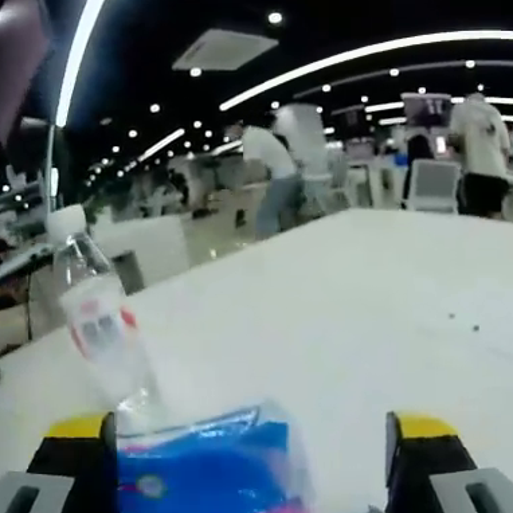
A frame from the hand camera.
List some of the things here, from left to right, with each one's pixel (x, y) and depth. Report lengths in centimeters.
clear plastic bottle: [102, 329]; 18.8 cm
white office chair: [434, 184]; 166.3 cm

